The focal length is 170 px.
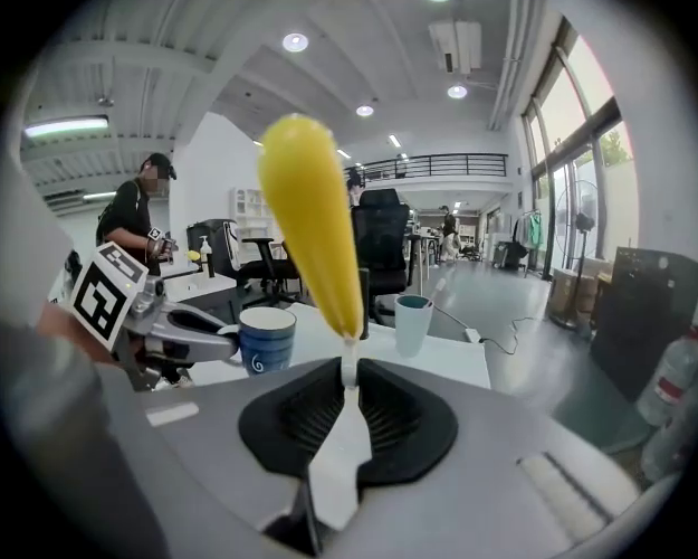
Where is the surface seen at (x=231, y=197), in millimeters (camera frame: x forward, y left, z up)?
(2931, 2484, 1713)

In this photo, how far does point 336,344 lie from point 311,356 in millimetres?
71

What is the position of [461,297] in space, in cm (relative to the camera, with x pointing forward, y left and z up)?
(195.8, -148.4, -25.0)

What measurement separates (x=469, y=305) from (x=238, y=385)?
224.1 cm

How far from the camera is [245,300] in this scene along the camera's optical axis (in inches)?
77.02

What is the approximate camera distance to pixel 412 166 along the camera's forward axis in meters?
4.759

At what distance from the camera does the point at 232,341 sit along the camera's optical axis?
6.84 inches

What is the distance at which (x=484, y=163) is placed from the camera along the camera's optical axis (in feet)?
12.178

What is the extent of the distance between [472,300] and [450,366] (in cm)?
209.4

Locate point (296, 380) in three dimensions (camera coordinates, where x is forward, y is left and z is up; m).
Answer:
(0.072, 0.025, -0.048)

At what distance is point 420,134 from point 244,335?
649.4 cm

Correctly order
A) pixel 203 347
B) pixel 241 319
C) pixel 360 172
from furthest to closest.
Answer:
pixel 360 172
pixel 241 319
pixel 203 347

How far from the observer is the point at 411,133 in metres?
4.096

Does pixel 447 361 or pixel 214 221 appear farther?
pixel 214 221

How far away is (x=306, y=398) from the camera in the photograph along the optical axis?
0.227ft

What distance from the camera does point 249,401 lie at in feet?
0.167

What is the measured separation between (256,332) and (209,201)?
3752 mm

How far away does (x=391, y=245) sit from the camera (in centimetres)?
132.7

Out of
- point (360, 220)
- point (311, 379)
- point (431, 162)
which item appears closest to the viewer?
point (311, 379)

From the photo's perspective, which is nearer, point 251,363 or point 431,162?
point 251,363

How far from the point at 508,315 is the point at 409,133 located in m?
5.701

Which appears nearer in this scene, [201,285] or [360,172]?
[201,285]

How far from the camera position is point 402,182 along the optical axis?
5063 millimetres
